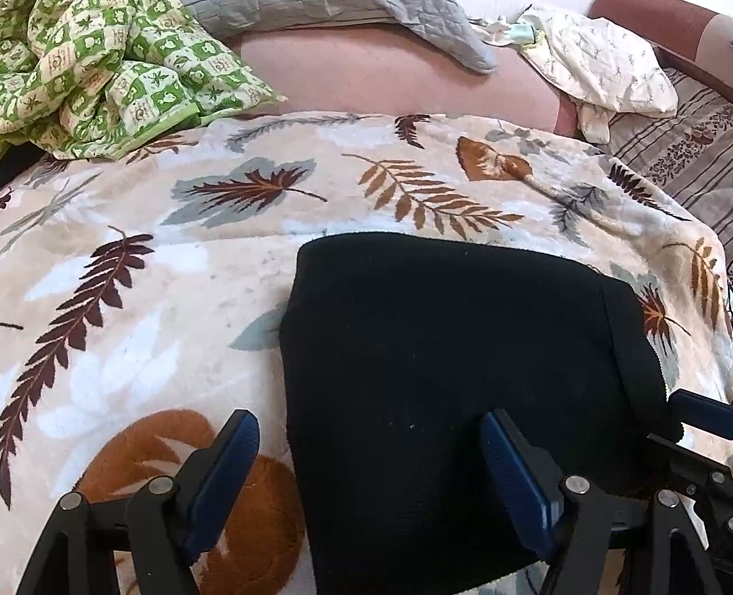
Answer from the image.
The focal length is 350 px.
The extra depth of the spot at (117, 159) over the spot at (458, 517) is 0.25 meters.
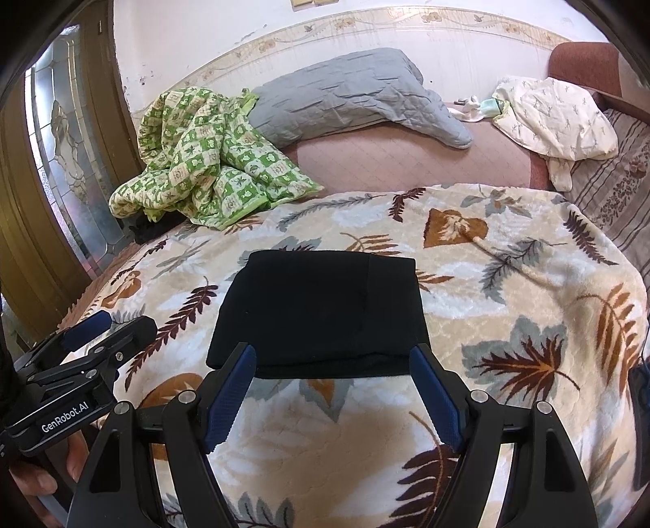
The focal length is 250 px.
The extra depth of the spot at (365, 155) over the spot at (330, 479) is 0.41 meters.
